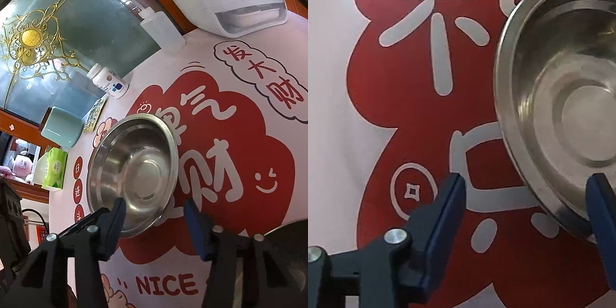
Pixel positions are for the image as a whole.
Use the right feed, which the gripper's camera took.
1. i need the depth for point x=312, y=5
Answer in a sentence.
Point x=312, y=5 appears at a camera distance of 16.2 cm.
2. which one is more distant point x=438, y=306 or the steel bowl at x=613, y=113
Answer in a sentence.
Of point x=438, y=306 and the steel bowl at x=613, y=113, the more distant from the viewpoint is the steel bowl at x=613, y=113.
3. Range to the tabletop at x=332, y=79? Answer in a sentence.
The tabletop at x=332, y=79 sits 15.7 cm from the camera.
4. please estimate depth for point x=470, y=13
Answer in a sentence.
The camera is separated from point x=470, y=13 by 17.4 cm.
